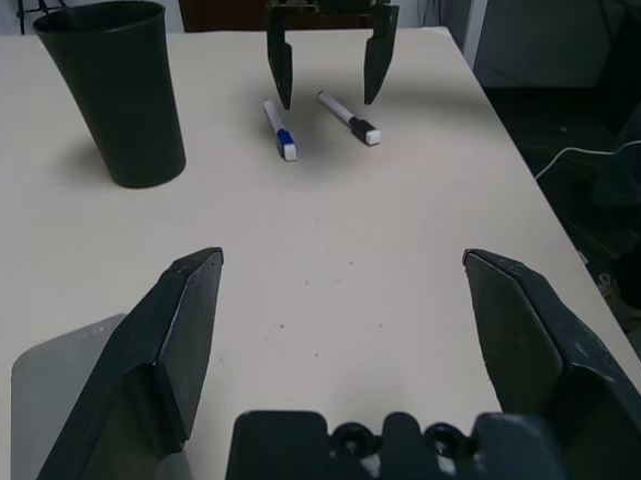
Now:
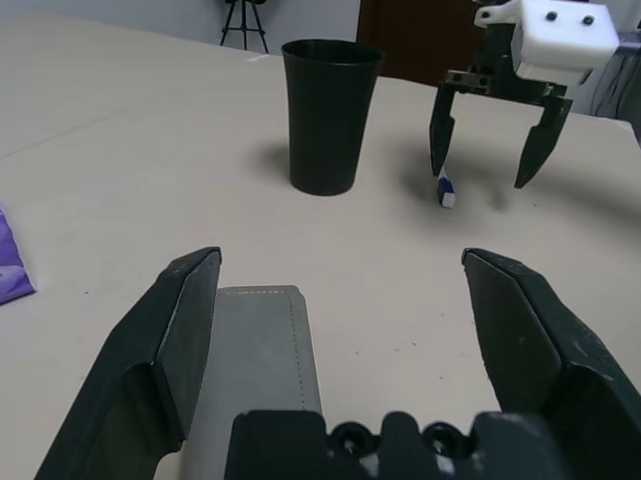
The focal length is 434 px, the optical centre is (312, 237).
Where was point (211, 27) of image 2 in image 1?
[3, 14]
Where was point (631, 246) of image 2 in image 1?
[473, 148]
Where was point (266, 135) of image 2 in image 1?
[71, 134]
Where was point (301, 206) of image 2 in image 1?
[132, 206]
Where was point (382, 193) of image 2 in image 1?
[222, 163]
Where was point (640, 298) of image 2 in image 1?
[490, 199]
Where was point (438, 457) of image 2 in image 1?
on the gripper
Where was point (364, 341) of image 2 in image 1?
[231, 343]
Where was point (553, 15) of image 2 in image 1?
out of view
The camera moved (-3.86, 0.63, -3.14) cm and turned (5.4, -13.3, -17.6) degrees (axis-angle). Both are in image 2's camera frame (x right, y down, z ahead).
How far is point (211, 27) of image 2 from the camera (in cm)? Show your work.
In image 1: (3, 14)
Lens distortion: small
Corrected for the turn = (3, 14) rotated by (-5.4, 13.3, 17.6) degrees = (205, 27)
Shift in x = 205 - 211 = -6 px, too small to triangulate
Depth by eye ~ 206.7 cm
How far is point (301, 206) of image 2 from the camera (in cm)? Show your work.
In image 1: (132, 206)
Lens distortion: small
Corrected for the turn = (132, 206) rotated by (-5.4, 13.3, 17.6) degrees = (251, 213)
Shift in x = 251 - 301 = -50 px
Pixels from centre = 251 - 312 = -61 px
Depth = (focal length * move right - pixels from centre * move ahead) / shift = (434 * (-3.86) - (-61) * (-3.14)) / (-50) = (-1675.24 - 191.54) / (-50) = -1866.78 / (-50) = 37.3 cm
